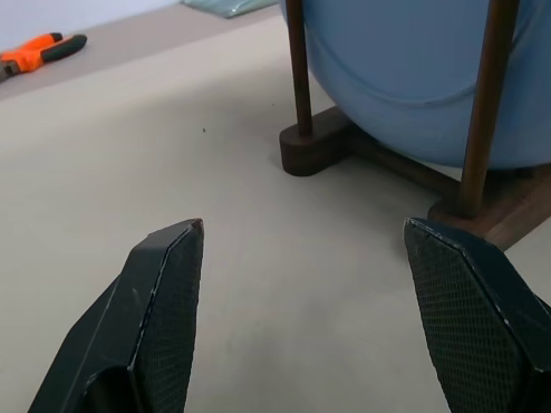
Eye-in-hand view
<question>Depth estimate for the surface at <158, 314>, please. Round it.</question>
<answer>Looks like 7 cm.</answer>
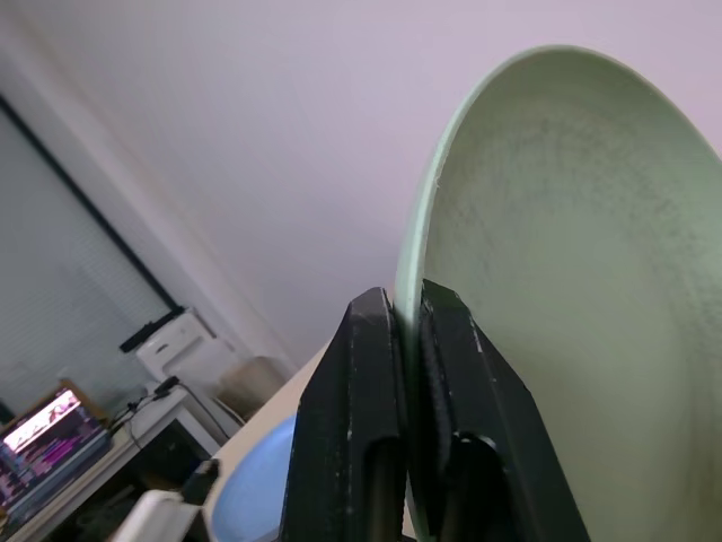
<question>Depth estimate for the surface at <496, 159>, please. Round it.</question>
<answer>Looks like 13 cm.</answer>
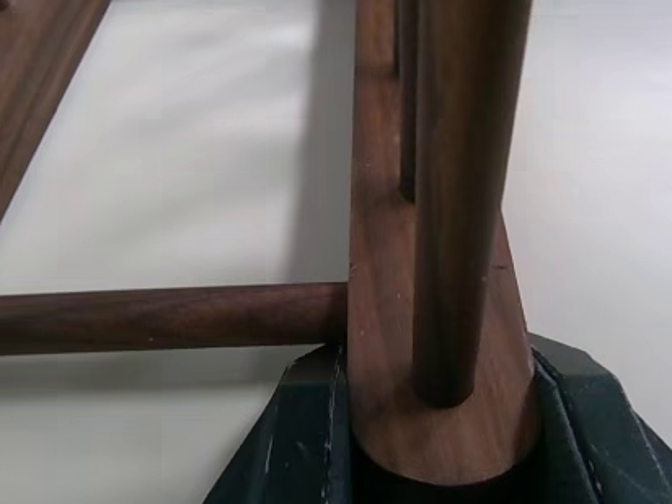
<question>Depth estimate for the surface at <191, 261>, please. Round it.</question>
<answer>Looks like 12 cm.</answer>
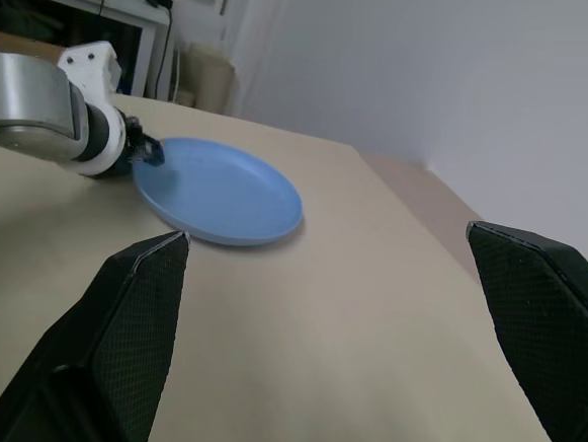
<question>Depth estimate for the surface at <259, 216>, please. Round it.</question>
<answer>Looks like 45 cm.</answer>
